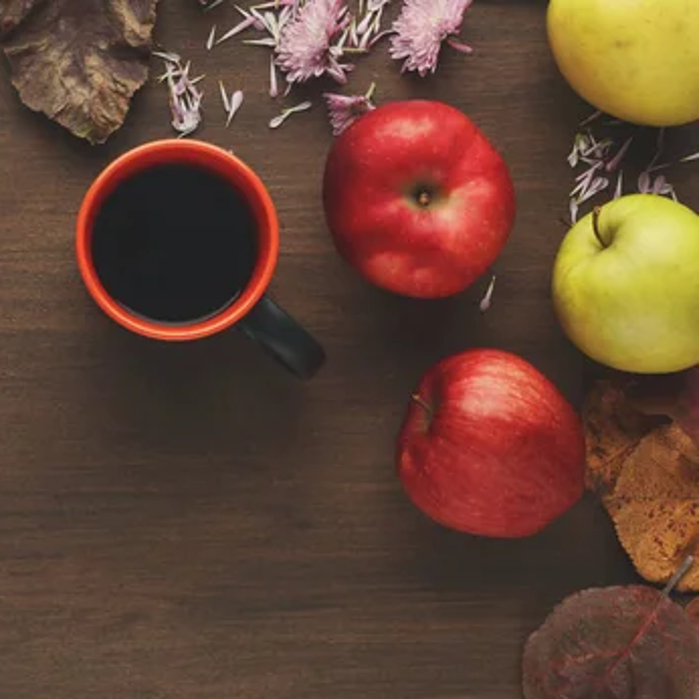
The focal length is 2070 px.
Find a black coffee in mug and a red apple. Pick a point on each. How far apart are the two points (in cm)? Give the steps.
Black coffee in mug: at (174, 243), depth ≈ 83.8 cm
Red apple: at (417, 198), depth ≈ 83.8 cm
Offset across the image ≈ 10.0 cm
Depth offset = 83.8 - 83.8 = 0.0 cm
Distance = sqrt(offset across the image^2 + depth offset^2) = sqrt(10.0^2 + 0.0^2) = 10.0 cm
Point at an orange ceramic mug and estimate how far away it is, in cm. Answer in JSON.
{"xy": [188, 249], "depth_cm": 83.8}
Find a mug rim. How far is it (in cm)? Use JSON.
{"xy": [225, 172], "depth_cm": 83.5}
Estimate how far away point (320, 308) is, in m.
0.881
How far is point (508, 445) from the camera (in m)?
0.841
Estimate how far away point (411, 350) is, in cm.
88.3
